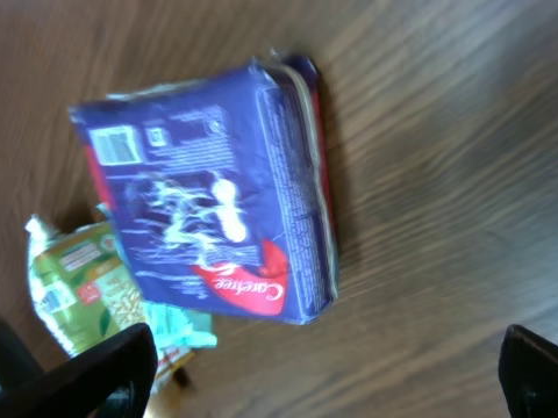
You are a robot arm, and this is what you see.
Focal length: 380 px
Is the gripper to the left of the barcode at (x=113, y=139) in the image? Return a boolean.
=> false
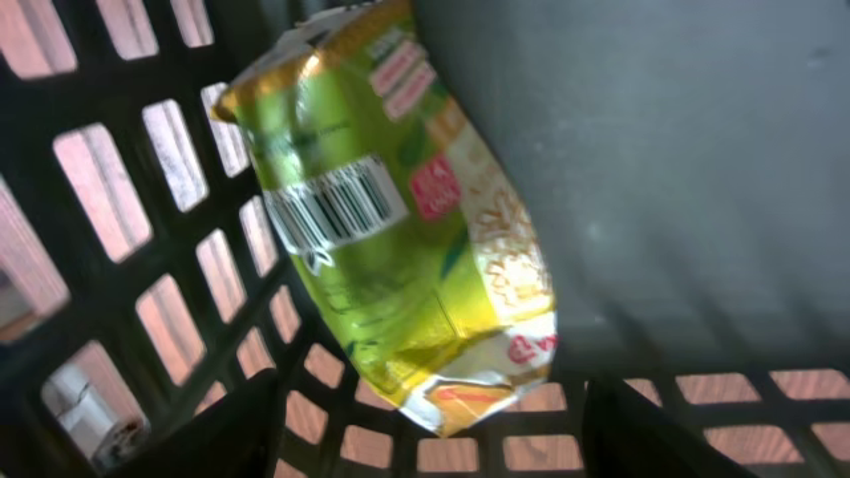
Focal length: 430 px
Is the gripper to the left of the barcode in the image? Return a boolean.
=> false
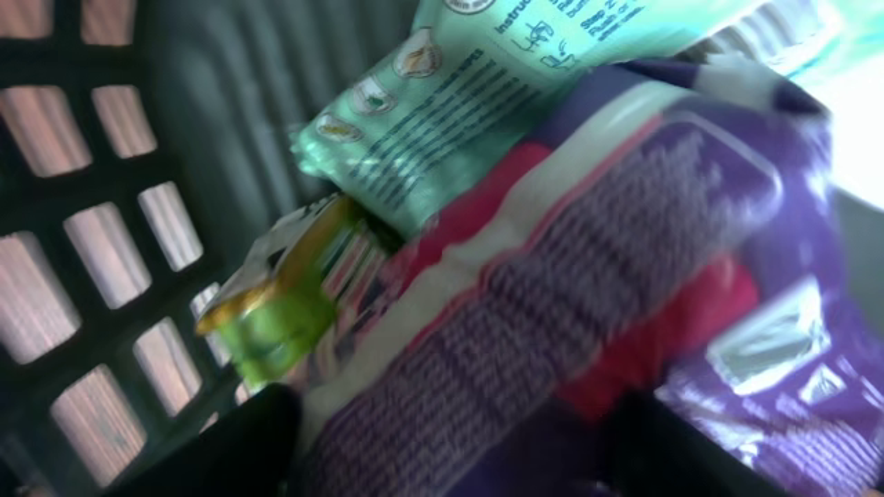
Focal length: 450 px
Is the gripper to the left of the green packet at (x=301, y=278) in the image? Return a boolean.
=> false
